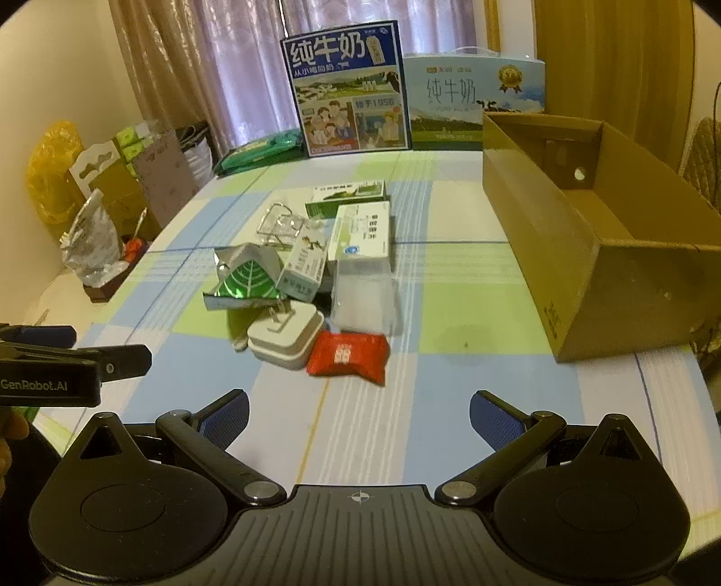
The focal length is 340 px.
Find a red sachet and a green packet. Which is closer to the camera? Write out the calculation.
Red sachet: at (361, 354), depth ~ 28.6 cm
Green packet: at (286, 145), depth ~ 65.7 cm
Compare the depths: 28.6 < 65.7
Closer to the camera: red sachet
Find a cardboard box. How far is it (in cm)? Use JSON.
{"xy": [617, 244], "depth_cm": 17.1}
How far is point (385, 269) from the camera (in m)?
0.379
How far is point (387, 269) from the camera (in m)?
0.379
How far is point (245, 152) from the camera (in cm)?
67.0
